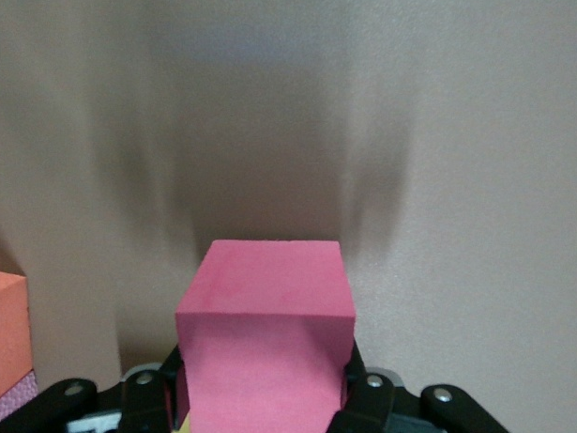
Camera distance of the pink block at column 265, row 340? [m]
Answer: Approx. 0.116 meters
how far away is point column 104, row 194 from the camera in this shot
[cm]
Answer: Approx. 18.1 centimeters
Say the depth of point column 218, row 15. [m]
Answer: Approx. 0.154 meters
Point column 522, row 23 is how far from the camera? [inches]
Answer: Approx. 5.7 inches
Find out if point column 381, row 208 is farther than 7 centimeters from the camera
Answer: Yes
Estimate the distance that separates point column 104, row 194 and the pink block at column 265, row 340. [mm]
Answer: Approx. 117 millimeters
